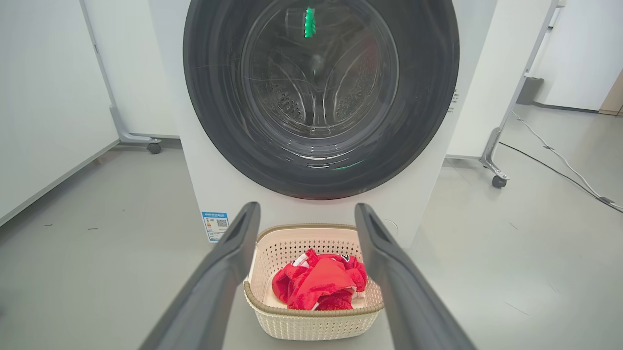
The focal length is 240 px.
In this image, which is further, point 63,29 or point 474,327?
point 63,29

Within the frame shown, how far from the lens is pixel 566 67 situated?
2.337m

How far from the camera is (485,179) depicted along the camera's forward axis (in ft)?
3.685

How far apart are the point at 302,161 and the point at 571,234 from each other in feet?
3.350

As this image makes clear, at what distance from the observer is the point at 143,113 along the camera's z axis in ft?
3.767

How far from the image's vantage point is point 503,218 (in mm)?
871

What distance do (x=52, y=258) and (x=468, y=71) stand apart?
1.116 metres

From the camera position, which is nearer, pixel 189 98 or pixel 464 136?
pixel 189 98

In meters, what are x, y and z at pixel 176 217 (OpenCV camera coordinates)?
(-0.459, 0.150, 0.801)

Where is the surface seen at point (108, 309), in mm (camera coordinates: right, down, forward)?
(-459, 308, 515)

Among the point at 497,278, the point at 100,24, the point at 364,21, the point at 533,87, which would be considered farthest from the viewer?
the point at 533,87

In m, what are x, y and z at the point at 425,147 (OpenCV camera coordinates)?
(0.221, -0.050, 0.460)

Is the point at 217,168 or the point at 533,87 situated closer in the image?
the point at 217,168

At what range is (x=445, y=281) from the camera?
622mm

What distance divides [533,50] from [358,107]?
3.072ft

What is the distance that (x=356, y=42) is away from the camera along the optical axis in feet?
1.428

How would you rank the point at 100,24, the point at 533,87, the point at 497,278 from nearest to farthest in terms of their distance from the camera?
1. the point at 497,278
2. the point at 100,24
3. the point at 533,87

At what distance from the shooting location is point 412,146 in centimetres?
45.7

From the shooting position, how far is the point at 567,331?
1.675 ft

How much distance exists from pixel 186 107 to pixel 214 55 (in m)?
0.127

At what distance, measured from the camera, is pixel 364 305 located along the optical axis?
0.509m

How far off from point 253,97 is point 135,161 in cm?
99.0

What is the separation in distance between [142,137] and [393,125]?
130.0 cm
